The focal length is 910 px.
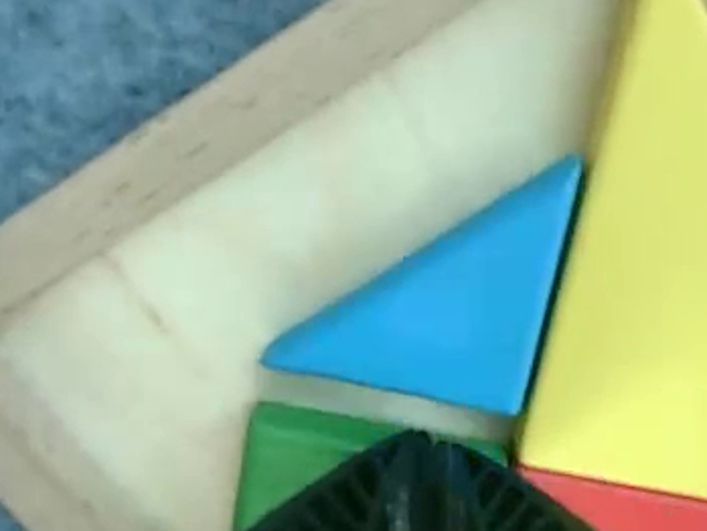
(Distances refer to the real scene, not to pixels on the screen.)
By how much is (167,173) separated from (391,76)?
0.030 m

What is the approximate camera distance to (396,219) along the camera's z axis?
0.388 feet

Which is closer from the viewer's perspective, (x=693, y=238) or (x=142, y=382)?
(x=693, y=238)

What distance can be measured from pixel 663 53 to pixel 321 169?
4.4 centimetres

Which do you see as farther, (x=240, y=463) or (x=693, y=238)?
(x=240, y=463)

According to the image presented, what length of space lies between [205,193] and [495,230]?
0.038m

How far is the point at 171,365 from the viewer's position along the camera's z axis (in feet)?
0.421

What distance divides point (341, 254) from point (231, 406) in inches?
1.05

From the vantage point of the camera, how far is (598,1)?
108 mm

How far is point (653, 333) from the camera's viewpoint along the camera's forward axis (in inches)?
4.39

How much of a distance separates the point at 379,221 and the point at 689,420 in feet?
0.158

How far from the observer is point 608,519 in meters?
0.120

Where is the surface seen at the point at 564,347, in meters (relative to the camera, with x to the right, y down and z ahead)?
(0.027, 0.010, 0.114)

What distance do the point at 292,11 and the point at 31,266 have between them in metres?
0.046

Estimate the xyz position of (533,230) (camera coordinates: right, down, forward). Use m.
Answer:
(0.022, -0.004, 0.110)

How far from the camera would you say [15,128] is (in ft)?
0.405

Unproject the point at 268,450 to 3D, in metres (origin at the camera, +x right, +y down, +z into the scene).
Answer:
(-0.011, 0.024, 0.123)

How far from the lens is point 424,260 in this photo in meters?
0.114

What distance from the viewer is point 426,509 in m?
0.111

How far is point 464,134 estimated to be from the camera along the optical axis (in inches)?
4.51
